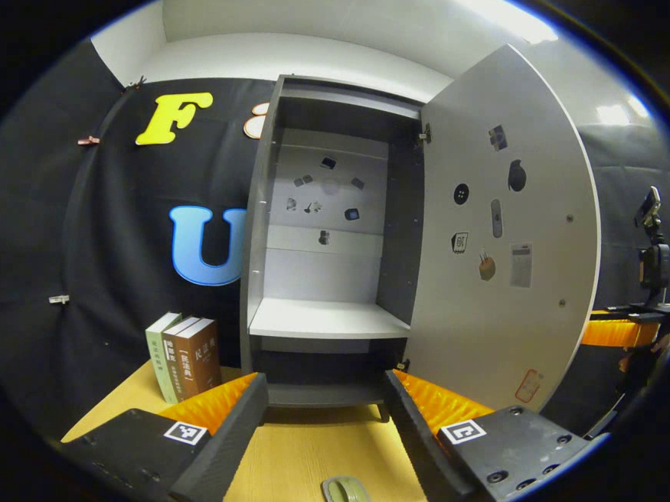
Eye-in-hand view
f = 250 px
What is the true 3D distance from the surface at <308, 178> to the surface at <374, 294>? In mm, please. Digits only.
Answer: 473
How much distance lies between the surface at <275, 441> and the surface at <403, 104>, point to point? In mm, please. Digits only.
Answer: 972
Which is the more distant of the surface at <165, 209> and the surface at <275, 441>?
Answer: surface at <165, 209>
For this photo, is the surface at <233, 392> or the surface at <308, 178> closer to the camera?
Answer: surface at <233, 392>
